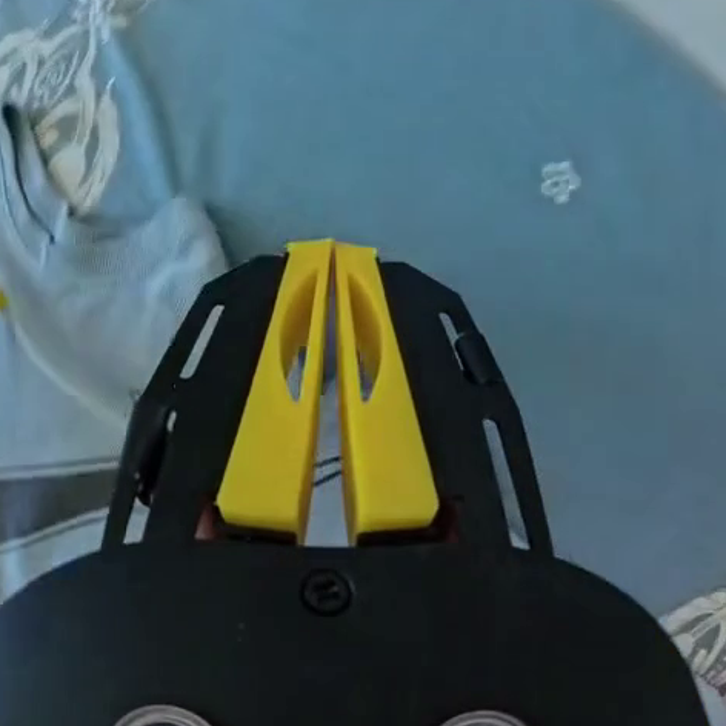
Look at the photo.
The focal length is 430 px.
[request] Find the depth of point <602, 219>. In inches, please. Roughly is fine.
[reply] About 10 inches
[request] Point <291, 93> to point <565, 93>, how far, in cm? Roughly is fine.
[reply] About 20 centimeters
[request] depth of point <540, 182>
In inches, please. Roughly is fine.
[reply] About 10 inches
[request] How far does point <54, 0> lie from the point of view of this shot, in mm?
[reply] About 257 millimeters
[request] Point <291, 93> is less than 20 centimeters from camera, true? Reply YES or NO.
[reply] NO
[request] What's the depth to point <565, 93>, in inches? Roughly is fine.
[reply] About 10 inches
